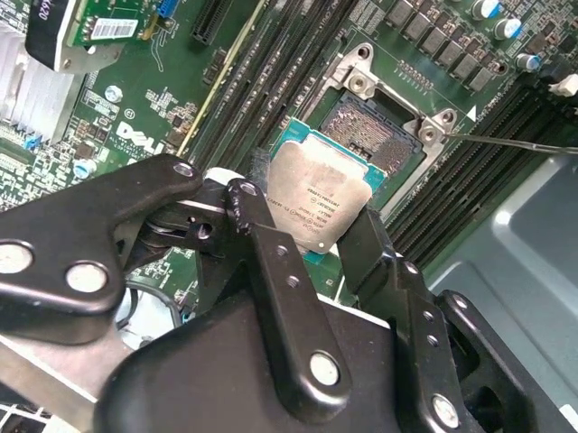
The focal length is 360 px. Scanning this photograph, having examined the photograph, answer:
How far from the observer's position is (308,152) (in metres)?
0.137

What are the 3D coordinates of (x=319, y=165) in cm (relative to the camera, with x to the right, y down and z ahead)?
(1.2, -1.9, 13.9)

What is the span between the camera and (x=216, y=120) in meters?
0.184

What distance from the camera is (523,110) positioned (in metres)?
0.184

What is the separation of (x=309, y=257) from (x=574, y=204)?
139mm

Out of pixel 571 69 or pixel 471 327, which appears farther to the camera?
pixel 571 69

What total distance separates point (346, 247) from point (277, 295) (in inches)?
3.20

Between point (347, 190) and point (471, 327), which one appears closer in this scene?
point (471, 327)

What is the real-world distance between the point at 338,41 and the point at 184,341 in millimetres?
157

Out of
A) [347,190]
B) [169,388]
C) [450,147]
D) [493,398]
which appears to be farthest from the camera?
[450,147]

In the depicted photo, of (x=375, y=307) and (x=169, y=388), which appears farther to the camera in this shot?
(x=375, y=307)

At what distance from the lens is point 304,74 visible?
0.176m

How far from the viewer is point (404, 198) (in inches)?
8.20

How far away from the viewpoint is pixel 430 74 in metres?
0.178

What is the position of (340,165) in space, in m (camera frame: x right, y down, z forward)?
(0.020, -0.019, 0.139)

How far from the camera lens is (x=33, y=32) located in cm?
10.6

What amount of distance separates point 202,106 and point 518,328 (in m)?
0.188

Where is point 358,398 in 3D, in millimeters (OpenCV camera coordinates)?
(13, 35, 67)

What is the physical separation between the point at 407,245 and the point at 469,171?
0.056m

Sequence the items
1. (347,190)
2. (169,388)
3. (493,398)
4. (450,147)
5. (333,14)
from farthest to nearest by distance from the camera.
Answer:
1. (450,147)
2. (333,14)
3. (347,190)
4. (493,398)
5. (169,388)

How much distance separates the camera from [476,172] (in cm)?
20.3

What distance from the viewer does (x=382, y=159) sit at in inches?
7.63

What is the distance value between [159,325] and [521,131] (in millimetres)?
269
